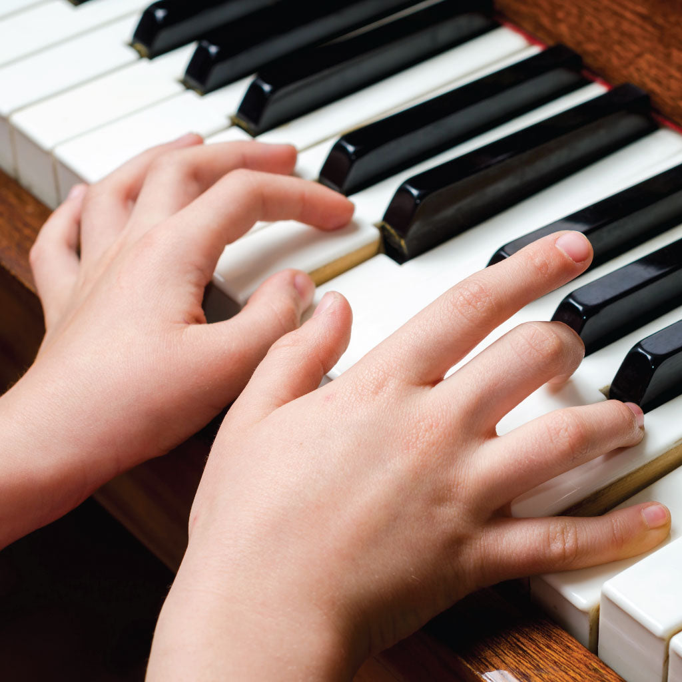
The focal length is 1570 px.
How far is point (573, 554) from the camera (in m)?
0.366
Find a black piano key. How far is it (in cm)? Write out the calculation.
Location: (511, 170)
Opposite edges: (381, 234), (648, 101)
Apparent span = √((648 − 381)² + (234 − 101)²) = 298 px
Physical span ≈ 8.8 cm
Distance = focal length × physical span ÷ apparent span = 1570 × 8.8 ÷ 298 = 46.4 cm
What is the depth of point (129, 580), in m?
0.564
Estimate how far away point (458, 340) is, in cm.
38.4
